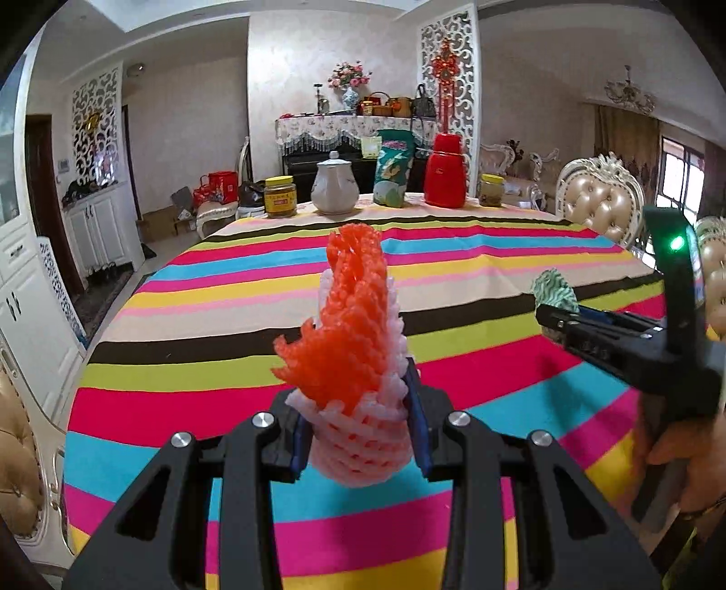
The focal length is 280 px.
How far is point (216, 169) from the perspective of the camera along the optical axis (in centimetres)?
295.2

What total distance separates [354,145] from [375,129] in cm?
27.0

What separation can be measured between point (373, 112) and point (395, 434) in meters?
2.755

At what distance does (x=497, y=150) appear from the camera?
9.569ft

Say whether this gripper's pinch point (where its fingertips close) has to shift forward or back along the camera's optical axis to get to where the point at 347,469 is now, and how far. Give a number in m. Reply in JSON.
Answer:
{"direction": "back", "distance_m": 0.030}

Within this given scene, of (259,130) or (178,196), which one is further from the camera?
(178,196)

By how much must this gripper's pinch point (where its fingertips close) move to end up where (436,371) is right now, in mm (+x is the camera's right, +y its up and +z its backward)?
(72, -36, -128)

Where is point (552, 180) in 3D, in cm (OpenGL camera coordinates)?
(311.8, 194.5, -352.2)

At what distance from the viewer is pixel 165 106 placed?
7.543 feet

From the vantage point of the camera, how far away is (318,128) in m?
2.058

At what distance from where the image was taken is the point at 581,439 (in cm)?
16.8

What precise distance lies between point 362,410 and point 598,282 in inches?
23.00

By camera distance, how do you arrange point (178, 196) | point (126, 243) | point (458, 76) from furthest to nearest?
1. point (178, 196)
2. point (126, 243)
3. point (458, 76)

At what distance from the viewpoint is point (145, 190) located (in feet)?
9.171

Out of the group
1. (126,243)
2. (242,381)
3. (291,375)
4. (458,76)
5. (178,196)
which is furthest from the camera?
(178,196)

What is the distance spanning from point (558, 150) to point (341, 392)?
17.394 ft

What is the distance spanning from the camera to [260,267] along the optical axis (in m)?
0.453

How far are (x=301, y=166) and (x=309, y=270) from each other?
2007 millimetres

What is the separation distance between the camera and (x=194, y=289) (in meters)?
0.391

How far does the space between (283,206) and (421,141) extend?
2.298 metres

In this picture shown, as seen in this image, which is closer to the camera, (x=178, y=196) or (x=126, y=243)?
(x=126, y=243)

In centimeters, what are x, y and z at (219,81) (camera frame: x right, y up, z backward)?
(-181.6, 274.0, -237.8)

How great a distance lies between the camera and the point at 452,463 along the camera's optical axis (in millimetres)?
64

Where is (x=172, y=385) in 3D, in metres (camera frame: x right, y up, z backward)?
(-0.195, -0.088, -0.228)

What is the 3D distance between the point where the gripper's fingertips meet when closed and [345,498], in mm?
103

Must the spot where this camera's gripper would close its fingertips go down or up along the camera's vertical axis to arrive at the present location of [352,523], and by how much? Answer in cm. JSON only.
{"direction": "down", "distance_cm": 11.0}
